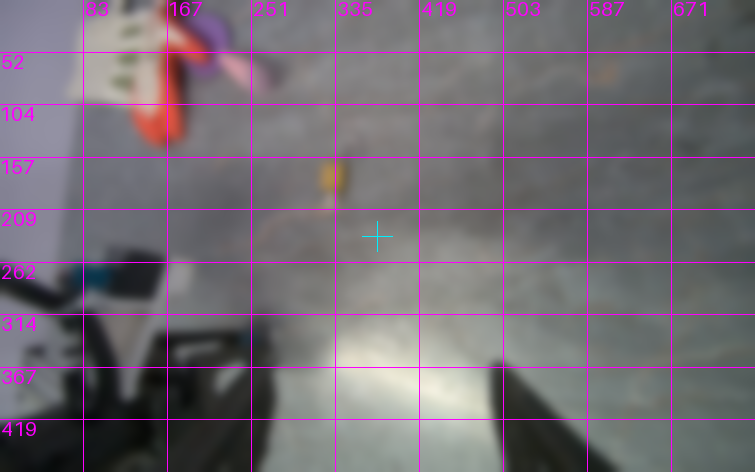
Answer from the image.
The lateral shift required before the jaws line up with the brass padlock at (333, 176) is 4 cm left.
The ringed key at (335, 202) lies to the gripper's left.
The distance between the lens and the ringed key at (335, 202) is 25 cm.
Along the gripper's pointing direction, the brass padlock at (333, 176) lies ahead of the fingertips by 18 cm.
